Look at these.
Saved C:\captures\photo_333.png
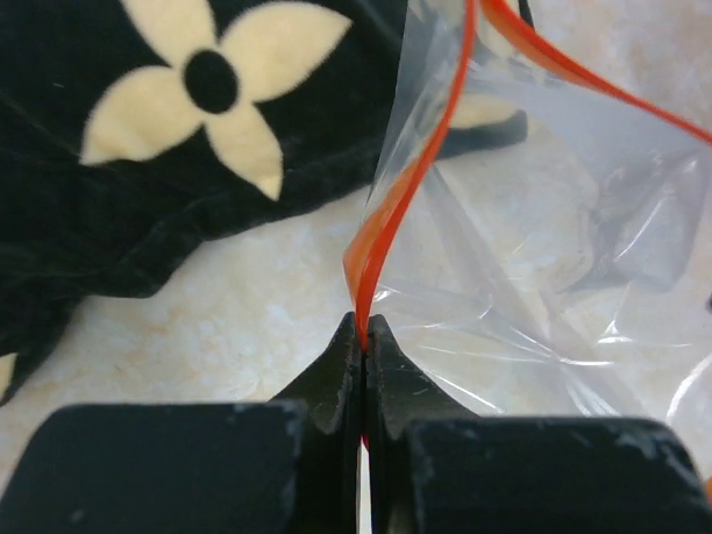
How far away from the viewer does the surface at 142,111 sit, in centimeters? 25.3
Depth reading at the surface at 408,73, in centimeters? 29.0
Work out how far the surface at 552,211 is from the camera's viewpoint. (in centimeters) 36.0
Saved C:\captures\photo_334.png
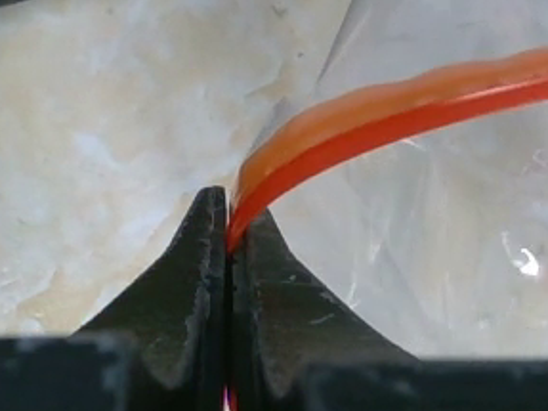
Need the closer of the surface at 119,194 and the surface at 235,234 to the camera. surface at 235,234
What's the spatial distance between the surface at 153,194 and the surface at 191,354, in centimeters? 28.7
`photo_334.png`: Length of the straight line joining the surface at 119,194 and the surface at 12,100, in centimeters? 7.0
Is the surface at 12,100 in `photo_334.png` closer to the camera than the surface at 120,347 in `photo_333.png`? yes
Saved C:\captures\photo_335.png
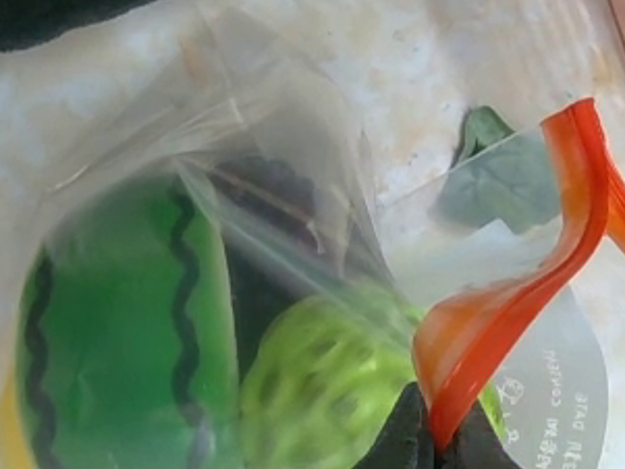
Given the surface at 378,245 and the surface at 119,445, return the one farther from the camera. surface at 378,245
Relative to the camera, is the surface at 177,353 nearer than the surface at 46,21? yes
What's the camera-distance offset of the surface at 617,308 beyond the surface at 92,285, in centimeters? 13.9
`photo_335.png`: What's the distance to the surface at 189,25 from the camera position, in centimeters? 36.0
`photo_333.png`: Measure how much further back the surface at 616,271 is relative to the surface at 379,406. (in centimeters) 27.4
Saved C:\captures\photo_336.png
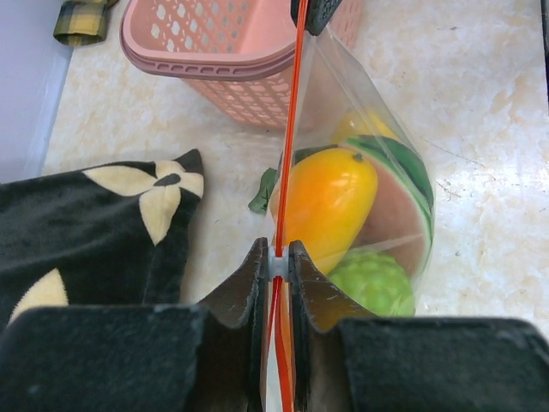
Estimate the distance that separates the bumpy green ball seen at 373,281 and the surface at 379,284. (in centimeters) 0.5
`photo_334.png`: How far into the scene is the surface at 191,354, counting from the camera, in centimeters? 7.6
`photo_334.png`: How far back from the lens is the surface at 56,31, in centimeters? 35.3
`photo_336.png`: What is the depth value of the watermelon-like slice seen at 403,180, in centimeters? 24.0
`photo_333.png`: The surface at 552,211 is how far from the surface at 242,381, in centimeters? 29.4
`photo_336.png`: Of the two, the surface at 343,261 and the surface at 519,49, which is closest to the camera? surface at 343,261
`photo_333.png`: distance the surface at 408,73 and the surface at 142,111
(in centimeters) 16.1
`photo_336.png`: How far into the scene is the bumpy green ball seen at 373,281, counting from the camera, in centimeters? 24.4
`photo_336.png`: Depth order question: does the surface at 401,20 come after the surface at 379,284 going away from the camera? yes
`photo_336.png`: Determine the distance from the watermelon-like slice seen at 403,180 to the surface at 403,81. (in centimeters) 20.8
